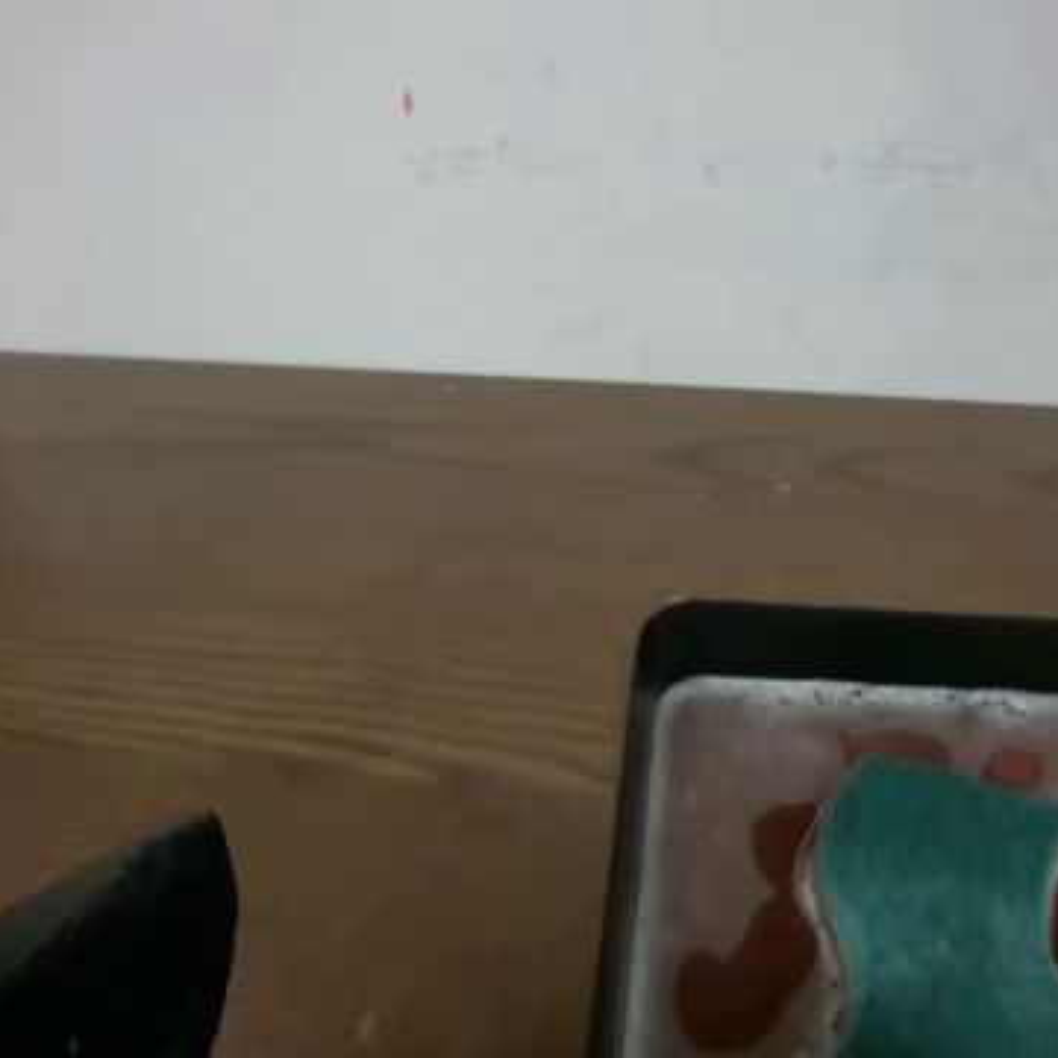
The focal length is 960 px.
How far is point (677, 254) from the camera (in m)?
0.56
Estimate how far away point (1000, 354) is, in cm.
57.3
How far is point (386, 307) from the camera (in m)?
0.59
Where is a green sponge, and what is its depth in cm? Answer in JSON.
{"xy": [938, 847], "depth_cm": 25.9}
